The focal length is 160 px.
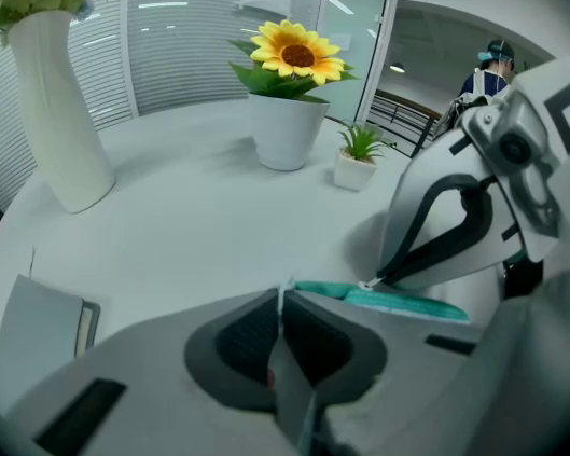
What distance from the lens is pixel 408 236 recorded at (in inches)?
3.67

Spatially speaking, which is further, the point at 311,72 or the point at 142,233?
the point at 142,233

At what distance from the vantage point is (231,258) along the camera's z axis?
13.2 cm

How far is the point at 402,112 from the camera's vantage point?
2.02m

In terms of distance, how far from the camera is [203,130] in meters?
0.30

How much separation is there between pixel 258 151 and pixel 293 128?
6.6 cm

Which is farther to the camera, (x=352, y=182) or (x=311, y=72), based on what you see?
(x=352, y=182)

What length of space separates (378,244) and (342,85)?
2.17 meters

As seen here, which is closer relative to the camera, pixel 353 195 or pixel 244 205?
pixel 244 205

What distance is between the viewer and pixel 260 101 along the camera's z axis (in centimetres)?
14.4

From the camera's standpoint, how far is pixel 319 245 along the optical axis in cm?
15.0

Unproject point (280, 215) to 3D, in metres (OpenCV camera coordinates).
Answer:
(-0.005, -0.013, 0.169)

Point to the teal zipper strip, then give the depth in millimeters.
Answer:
(413, 303), 117 millimeters

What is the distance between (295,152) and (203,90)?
0.85m

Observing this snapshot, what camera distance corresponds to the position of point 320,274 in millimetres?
132

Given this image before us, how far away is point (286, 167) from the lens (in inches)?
8.44

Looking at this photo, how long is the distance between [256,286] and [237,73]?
0.657ft

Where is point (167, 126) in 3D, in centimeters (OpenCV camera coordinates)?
(-30.8, -25.7, 31.6)
